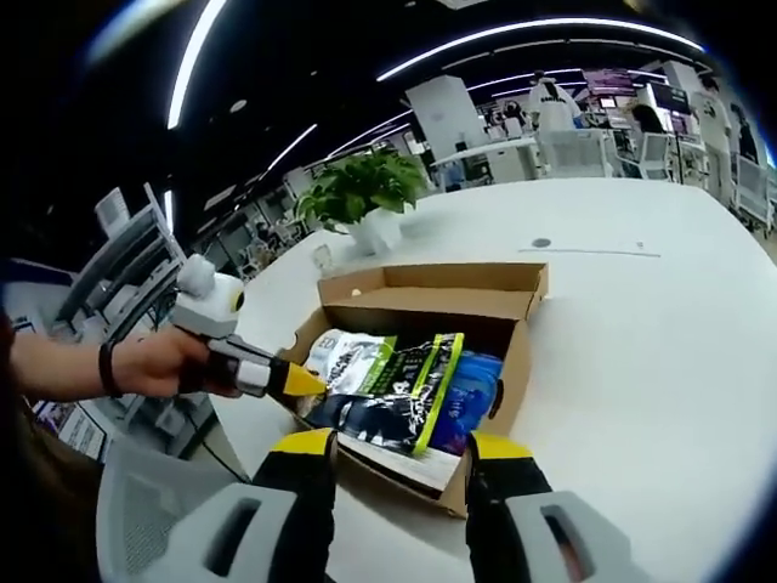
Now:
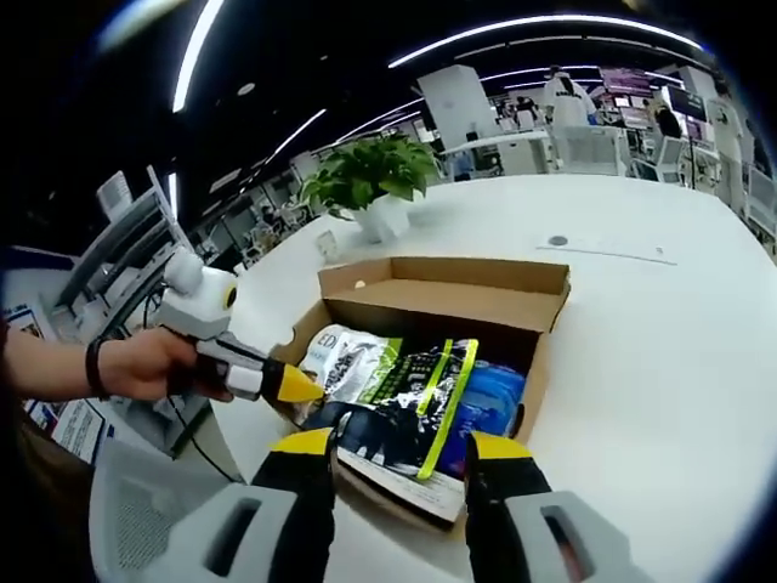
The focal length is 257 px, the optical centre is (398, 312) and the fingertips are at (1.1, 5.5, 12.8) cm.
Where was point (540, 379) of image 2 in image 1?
[521, 366]
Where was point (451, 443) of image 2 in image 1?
[441, 423]
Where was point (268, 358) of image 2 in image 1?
[275, 357]
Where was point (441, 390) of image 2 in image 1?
[432, 378]
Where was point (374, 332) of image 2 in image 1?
[370, 332]
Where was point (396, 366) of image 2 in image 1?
[391, 360]
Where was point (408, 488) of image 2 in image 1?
[403, 464]
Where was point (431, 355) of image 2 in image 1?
[423, 348]
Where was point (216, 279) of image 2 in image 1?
[226, 284]
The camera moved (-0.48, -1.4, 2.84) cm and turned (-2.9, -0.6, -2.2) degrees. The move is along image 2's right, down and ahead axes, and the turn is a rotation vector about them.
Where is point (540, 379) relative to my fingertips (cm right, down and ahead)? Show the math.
Match in image 1: (521, 366)
Lens distortion: too large to triangulate
Depth ~ 16.6 cm
Right of the camera ~ 10.6 cm
Down from the camera ~ 5.0 cm
From the fingertips = (right, down, depth) - fingertips = (10.6, 5.0, 16.6) - (1.1, 5.5, 12.8) = (9.5, -0.5, 3.8) cm
Would closing now pinch that exact spot? no
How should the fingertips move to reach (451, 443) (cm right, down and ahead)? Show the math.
Match in image 1: (441, 423)
Lens distortion: too large to triangulate
Depth ~ 15.8 cm
Right of the camera ~ 3.6 cm
Down from the camera ~ 9.1 cm
From the fingertips = (right, down, depth) - fingertips = (3.6, 9.1, 15.8) - (1.1, 5.5, 12.8) = (2.5, 3.6, 3.0) cm
Would closing now pinch that exact spot? no
